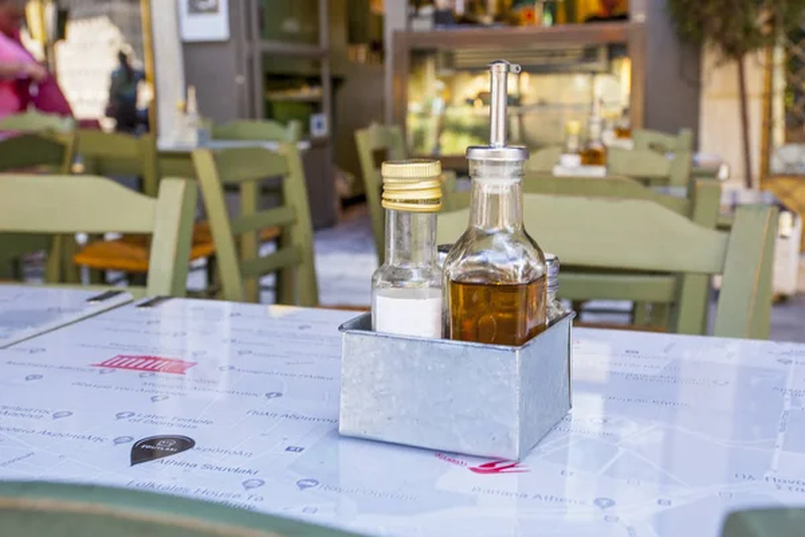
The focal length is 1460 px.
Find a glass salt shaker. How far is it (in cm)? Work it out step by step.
Location: (409, 251)
Opposite edges: (407, 334), (412, 160)
Size in pixels = sqrt((412 - 407)^2 + (334 - 160)^2) = 174 px
Real size ≈ 11.1 cm
Distance = focal length * real size / size in pixels = 1460 * 11.1 / 174 = 93.1 cm
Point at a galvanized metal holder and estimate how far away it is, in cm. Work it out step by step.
Location: (454, 389)
Opposite edges: (341, 387), (569, 392)
Size in pixels = sqrt((569 - 341)^2 + (392 - 387)^2) = 228 px
Real size ≈ 14.2 cm
Distance = focal length * real size / size in pixels = 1460 * 14.2 / 228 = 90.9 cm
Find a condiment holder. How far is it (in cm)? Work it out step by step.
Location: (459, 316)
Opposite edges: (446, 450), (491, 63)
Size in pixels = sqrt((491 - 446)^2 + (450 - 63)^2) = 390 px
Real size ≈ 24.4 cm
Distance = focal length * real size / size in pixels = 1460 * 24.4 / 390 = 91.3 cm
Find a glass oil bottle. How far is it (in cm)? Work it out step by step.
Location: (495, 243)
Opposite edges: (495, 343), (498, 61)
Size in pixels = sqrt((498 - 495)^2 + (343 - 61)^2) = 282 px
Real size ≈ 17.7 cm
Distance = focal length * real size / size in pixels = 1460 * 17.7 / 282 = 91.6 cm
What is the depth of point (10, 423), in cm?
96.8
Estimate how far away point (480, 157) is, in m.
0.891
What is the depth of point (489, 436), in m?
0.896
